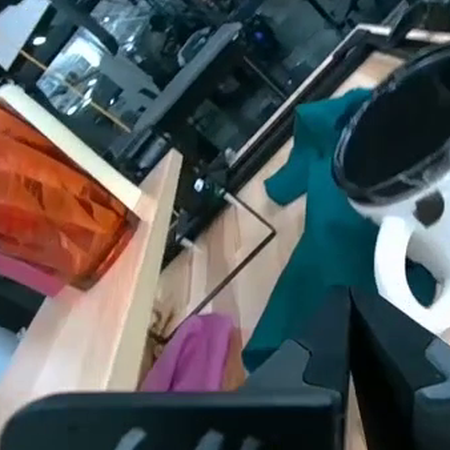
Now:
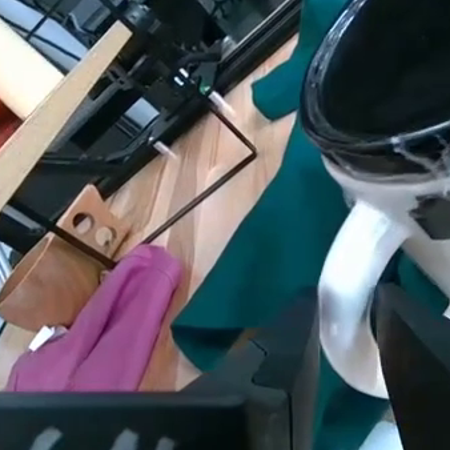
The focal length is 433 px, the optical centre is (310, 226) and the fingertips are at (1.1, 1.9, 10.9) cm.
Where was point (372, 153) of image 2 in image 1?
[388, 187]
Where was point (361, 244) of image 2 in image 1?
[393, 239]
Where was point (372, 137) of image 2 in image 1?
[387, 179]
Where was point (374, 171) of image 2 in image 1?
[392, 195]
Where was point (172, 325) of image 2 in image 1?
[243, 354]
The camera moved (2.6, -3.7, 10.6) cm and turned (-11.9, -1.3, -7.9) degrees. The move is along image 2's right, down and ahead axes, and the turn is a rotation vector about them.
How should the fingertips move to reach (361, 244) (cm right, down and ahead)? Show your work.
Match in image 1: (393, 239)
Lens distortion: small
Corrected for the turn = (393, 239) rotated by (11.9, 1.3, 7.9) degrees = (408, 161)
Shift in y = 161 - 244 = -83 px
Pixels from centre = 161 - 226 = -65 px
Depth = (focal length * move down - pixels from centre * move ahead) / shift = (433 * (-3.7) - (-65) * 10.6) / (-83) = (-1602.1 - (-689)) / (-83) = -913.1 / (-83) = 11.0 cm
Right of the camera = (x - centre x) * depth / focal length = (361 - 310) * 11.0 / 433 = 1.3 cm
Down from the camera = (y - centre y) * depth / focal length = (244 - 226) * 11.0 / 433 = 0.5 cm
From the fingertips = (right, down, depth) - fingertips = (1.3, 0.5, 11.0) - (1.1, 1.9, 10.9) = (0.2, -1.4, 0.1) cm
Between the fingers? maybe
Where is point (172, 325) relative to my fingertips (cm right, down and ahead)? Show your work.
Match in image 1: (243, 354)
Lens distortion: small
Corrected for the turn = (243, 354) rotated by (11.9, 1.3, 7.9) degrees = (245, 251)
Shift in y = 251 - 325 = -74 px
Pixels from centre = 251 - 226 = 25 px
Depth = (focal length * move down - pixels from centre * move ahead) / shift = (433 * (-3.7) - 25 * 10.6) / (-74) = (-1602.1 - 265) / (-74) = -1867.1 / (-74) = 25.2 cm
Right of the camera = (x - centre x) * depth / focal length = (172 - 310) * 25.2 / 433 = -8.0 cm
Down from the camera = (y - centre y) * depth / focal length = (325 - 226) * 25.2 / 433 = 5.8 cm
From the fingertips = (right, down, depth) - fingertips = (-8.0, 5.8, 25.2) - (1.1, 1.9, 10.9) = (-9.1, 3.9, 14.3) cm
Between the fingers? no
